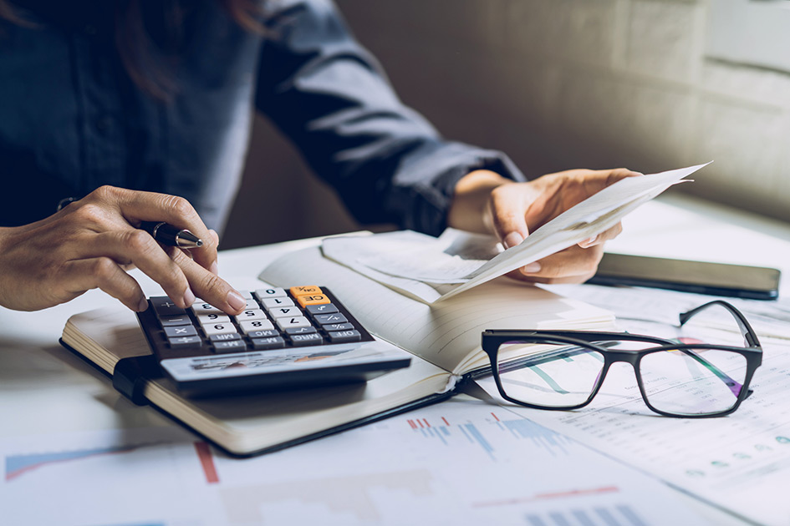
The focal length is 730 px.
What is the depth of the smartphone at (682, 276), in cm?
71.9
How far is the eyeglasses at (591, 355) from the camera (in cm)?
49.2
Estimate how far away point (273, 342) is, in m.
0.47
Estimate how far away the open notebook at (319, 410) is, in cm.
50.5
